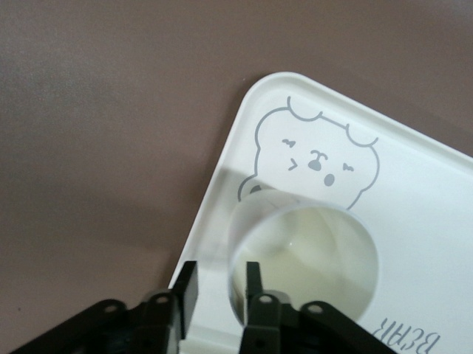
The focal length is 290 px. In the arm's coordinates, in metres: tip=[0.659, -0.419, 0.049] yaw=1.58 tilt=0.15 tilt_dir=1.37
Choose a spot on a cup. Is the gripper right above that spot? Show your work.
Cup: at (310, 251)
Spot straight below the gripper: (215, 258)
Error right in the image ≈ 0.068 m
Error up in the image ≈ 0.004 m
Image right, in the arm's axes = (cos(yaw), sin(yaw)) = (cos(1.58), sin(1.58)) = (-0.009, 1.000)
Image up, in the arm's axes = (-sin(yaw), cos(yaw)) = (-1.000, -0.009)
Move = error right * image right + error up * image up = 0.068 * (-0.009, 1.000) + 0.004 * (-1.000, -0.009) = (-0.005, 0.068) m
New position = tip + move = (0.659, -0.419) + (-0.005, 0.068) = (0.654, -0.351) m
Length of the move = sqrt((-0.005)^2 + 0.068^2) = 0.068 m
Lined up (within 0.02 m)? 0.068 >= 0.02, so no
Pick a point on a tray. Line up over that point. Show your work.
Tray: at (414, 163)
Spot straight below the gripper: (215, 258)
Error right in the image ≈ 0.155 m
Error up in the image ≈ 0.066 m
Image right, in the arm's axes = (cos(yaw), sin(yaw)) = (cos(1.58), sin(1.58)) = (-0.009, 1.000)
Image up, in the arm's axes = (-sin(yaw), cos(yaw)) = (-1.000, -0.009)
Move = error right * image right + error up * image up = 0.155 * (-0.009, 1.000) + 0.066 * (-1.000, -0.009) = (-0.067, 0.154) m
New position = tip + move = (0.659, -0.419) + (-0.067, 0.154) = (0.592, -0.265) m
Length of the move = sqrt((-0.067)^2 + 0.154^2) = 0.168 m
Lined up before moving (within 0.02 m)? 0.168 >= 0.02, so no
